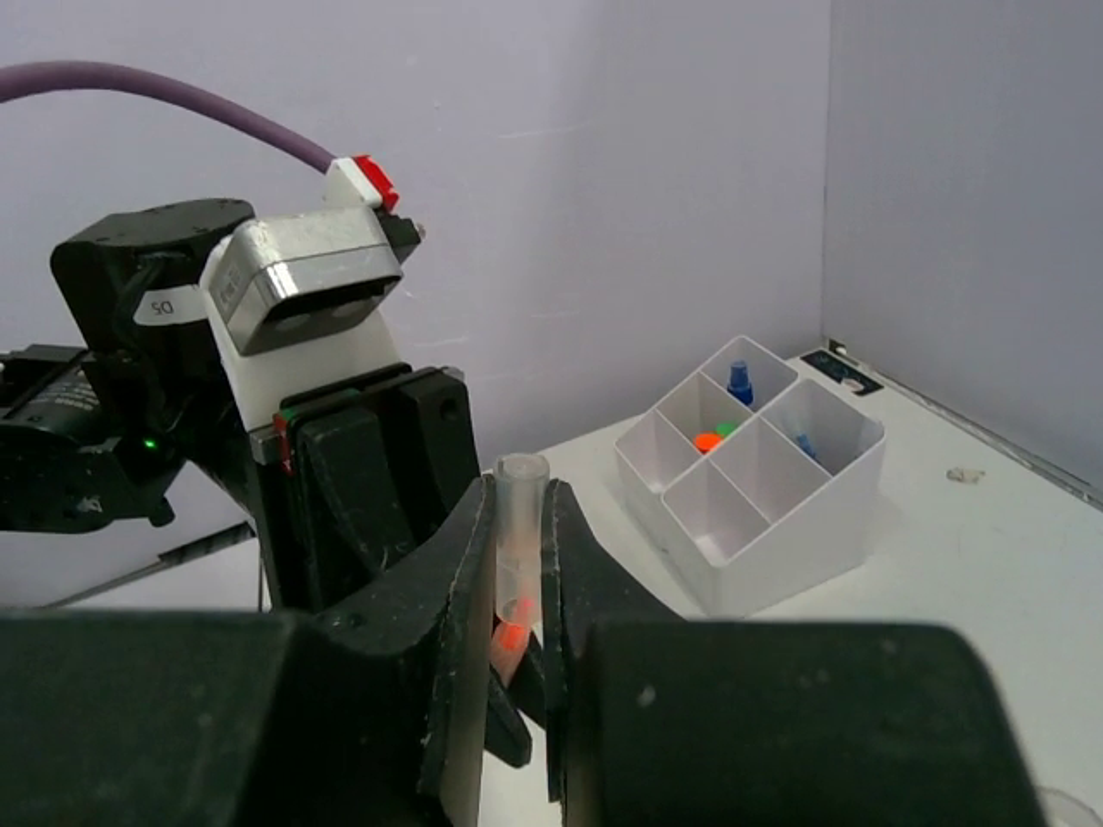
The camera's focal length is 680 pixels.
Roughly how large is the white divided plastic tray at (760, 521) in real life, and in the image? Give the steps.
Actual size ≈ 21.4 cm
Edge pixels: (689, 377), (835, 574)
Size in the image = √((835 - 689)² + (574 - 377)²) = 245 px
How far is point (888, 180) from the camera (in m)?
0.69
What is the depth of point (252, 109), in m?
0.56
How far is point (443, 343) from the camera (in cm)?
71.7
